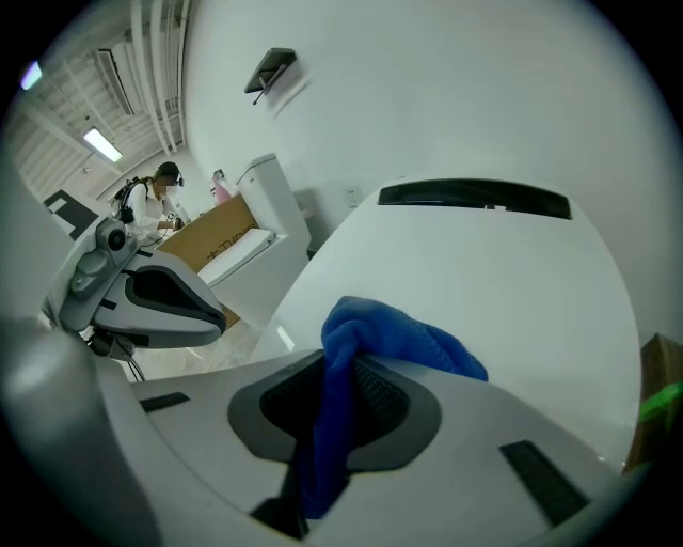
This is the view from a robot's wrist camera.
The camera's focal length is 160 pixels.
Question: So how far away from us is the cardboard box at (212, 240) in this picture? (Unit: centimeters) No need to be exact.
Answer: 77 centimeters

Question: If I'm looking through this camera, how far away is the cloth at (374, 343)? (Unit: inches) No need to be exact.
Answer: 4 inches

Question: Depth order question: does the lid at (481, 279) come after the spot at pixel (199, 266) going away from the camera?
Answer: no

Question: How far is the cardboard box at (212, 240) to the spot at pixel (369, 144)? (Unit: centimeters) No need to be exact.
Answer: 92 centimeters

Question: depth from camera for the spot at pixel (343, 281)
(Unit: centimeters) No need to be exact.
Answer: 18 centimeters

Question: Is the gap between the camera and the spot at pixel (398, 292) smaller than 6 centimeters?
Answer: no

